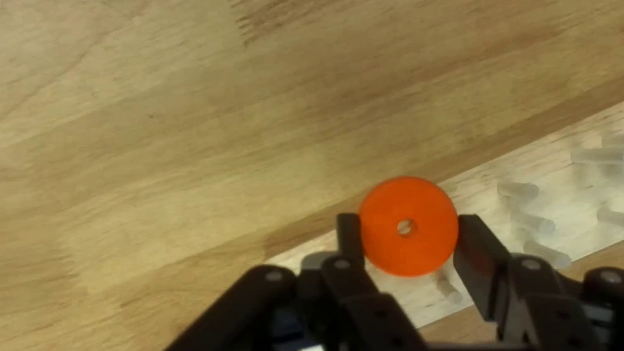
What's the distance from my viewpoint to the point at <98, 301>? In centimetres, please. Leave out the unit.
20.9
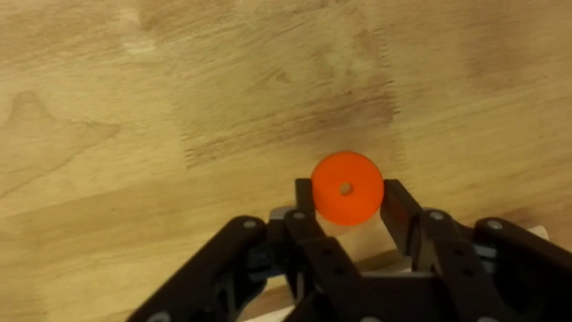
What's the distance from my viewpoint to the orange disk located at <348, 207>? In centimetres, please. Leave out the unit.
15.6
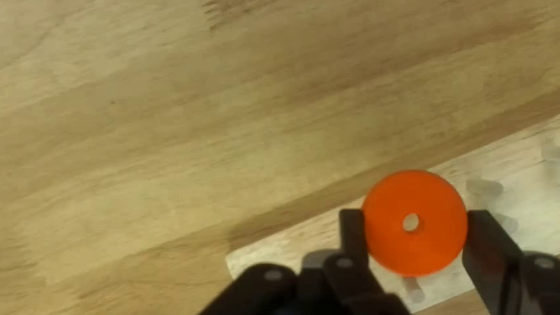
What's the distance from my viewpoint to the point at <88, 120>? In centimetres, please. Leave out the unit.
21.8
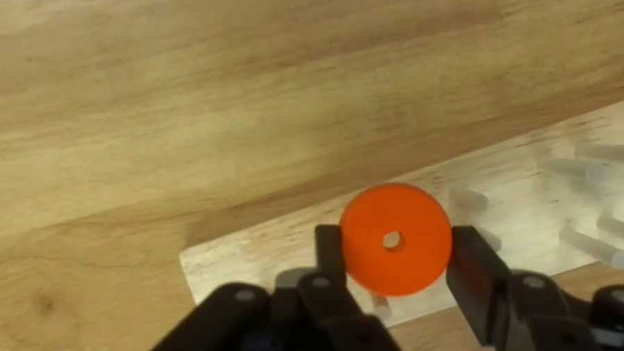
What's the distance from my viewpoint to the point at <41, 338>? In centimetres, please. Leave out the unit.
20.8
